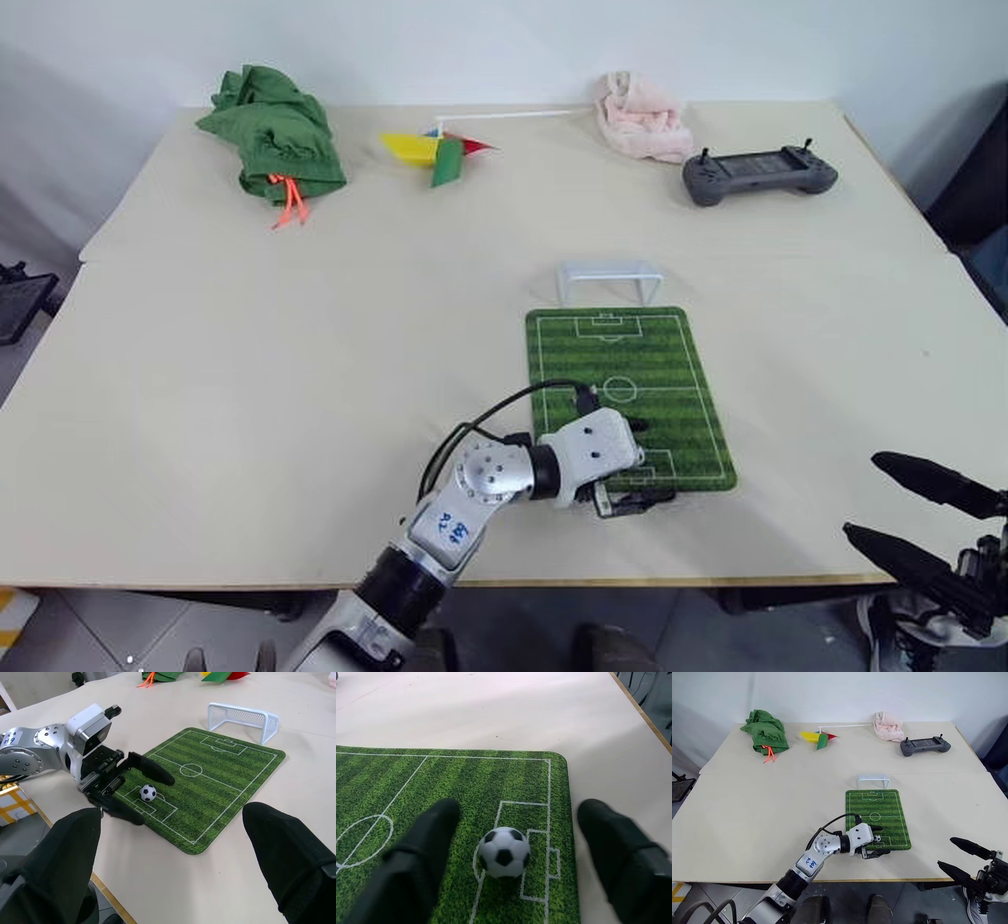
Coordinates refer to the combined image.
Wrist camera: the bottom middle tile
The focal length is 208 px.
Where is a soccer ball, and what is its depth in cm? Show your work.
Pixel: (504, 852)
Edge pixels: (478, 852), (530, 852)
Span in the image = 530 - 478 = 52 px
Physical span: about 2.5 cm
Depth = focal length * physical span / span in the image = 208 * 2.5 / 52 = 10.0 cm
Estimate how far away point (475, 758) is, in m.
0.188
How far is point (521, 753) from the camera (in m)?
0.188
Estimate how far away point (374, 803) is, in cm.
15.3
